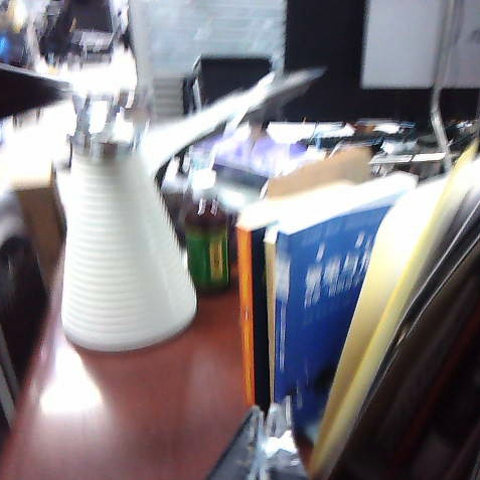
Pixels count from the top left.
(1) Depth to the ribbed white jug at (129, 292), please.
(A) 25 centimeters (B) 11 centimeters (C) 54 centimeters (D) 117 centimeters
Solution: C
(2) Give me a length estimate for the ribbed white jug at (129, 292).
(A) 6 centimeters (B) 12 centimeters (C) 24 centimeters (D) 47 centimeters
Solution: C
